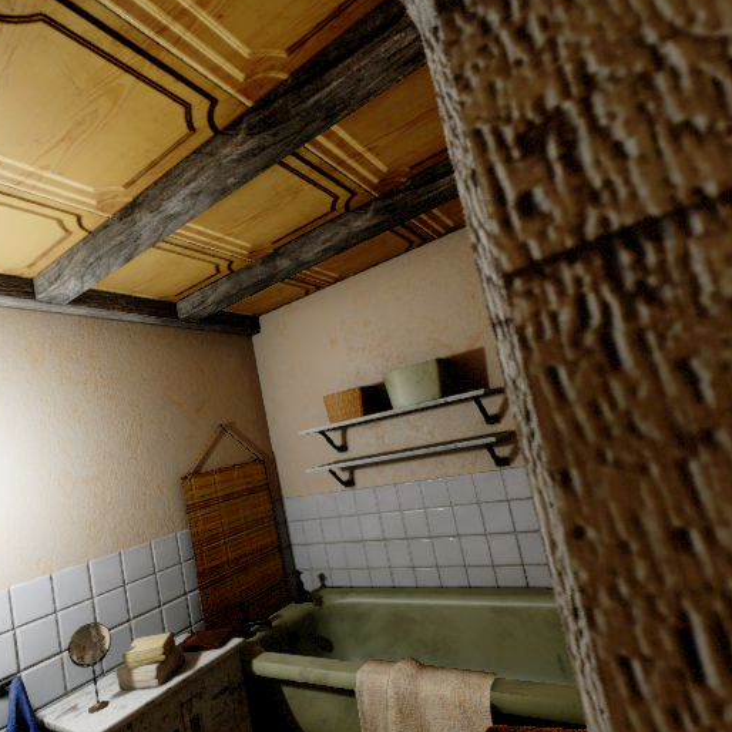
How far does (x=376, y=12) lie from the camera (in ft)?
4.25

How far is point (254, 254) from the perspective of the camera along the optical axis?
2565 mm

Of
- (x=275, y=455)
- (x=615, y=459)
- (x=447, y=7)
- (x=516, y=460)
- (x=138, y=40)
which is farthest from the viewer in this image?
(x=275, y=455)

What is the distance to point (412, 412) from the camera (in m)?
2.98

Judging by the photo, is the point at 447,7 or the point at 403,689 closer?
the point at 447,7

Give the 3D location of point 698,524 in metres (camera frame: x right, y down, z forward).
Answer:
(0.20, 0.10, 0.28)

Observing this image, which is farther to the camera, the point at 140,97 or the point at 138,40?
the point at 140,97

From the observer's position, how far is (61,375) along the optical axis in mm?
2365

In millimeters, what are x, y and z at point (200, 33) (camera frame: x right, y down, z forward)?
(-439, -869, 1238)

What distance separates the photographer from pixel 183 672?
2.02m

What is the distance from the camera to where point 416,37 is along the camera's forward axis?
4.19 feet

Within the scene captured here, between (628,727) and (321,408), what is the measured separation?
3.09m

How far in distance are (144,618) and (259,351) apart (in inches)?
79.5

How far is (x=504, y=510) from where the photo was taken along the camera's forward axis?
266 centimetres

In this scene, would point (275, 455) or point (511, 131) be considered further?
point (275, 455)

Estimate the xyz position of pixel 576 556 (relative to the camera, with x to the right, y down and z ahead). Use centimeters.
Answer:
(15, 13, 32)

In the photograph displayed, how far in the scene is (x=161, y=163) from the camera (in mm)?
1678

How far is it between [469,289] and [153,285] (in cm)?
188

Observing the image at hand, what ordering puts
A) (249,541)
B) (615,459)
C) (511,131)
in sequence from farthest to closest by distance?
(249,541)
(511,131)
(615,459)

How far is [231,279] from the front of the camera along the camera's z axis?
275 centimetres

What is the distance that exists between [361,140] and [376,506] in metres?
2.23

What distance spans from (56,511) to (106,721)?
0.97 meters

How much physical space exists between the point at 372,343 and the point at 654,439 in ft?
9.37
